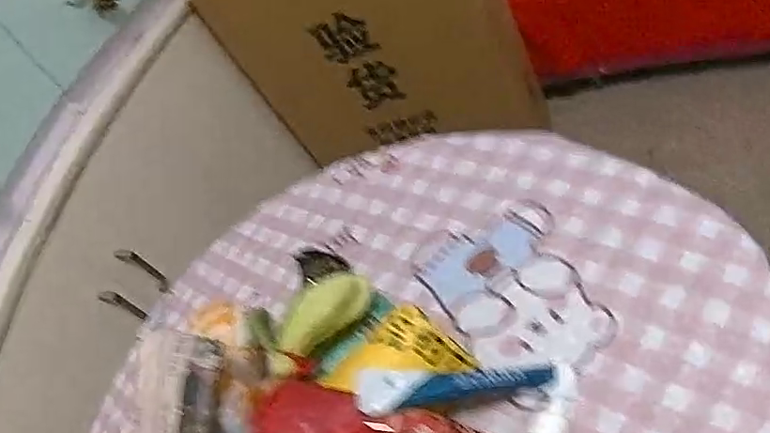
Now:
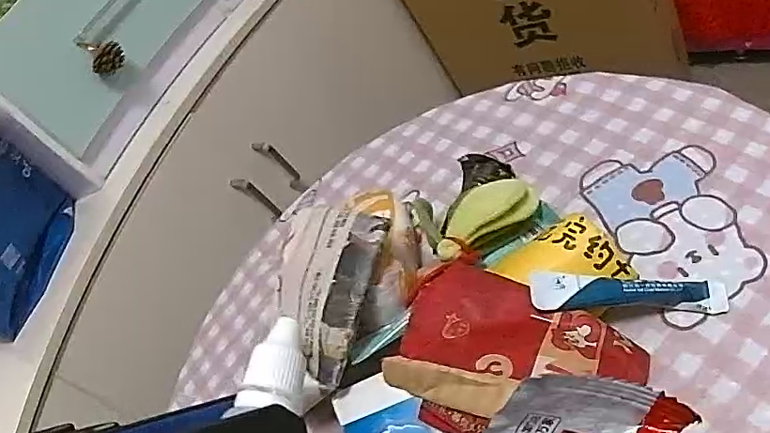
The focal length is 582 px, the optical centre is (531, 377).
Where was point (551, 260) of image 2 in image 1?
[384, 360]
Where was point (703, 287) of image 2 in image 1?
[544, 369]
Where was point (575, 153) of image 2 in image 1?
[407, 232]
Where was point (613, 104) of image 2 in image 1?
[443, 172]
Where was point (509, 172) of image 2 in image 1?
[342, 264]
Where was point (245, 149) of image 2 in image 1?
[109, 259]
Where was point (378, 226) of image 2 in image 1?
[211, 351]
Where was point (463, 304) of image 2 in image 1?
[299, 427]
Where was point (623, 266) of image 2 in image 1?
[459, 355]
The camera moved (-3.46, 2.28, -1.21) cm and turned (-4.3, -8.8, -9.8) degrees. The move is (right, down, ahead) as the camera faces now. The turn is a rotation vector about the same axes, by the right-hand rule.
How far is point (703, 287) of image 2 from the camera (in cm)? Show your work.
Same point in image 1: (544, 369)
Lens distortion: small
With the camera's turn undone = (544, 369) rotated by (4.3, 8.8, 9.8) degrees = (639, 335)
Shift in x = 639 - 703 = -64 px
Pixels from centre = 639 - 531 = 108 px
Depth = (focal length × move right - pixels from centre × move ahead) / shift = (582 × (-3.46) - 108 × (-1.21)) / (-64) = (-2013.72 - (-130.68)) / (-64) = -1883.04 / (-64) = 29.4 cm
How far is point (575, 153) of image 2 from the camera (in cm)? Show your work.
Same point in image 1: (407, 232)
Lens distortion: too large to triangulate
Estimated depth ≈ 37.1 cm
